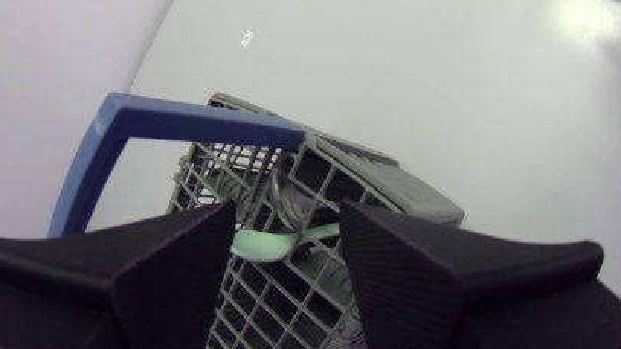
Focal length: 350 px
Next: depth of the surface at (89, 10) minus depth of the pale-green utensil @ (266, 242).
30.1 cm
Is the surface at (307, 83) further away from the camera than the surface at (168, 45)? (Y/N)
N
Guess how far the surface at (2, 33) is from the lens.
36.5 cm
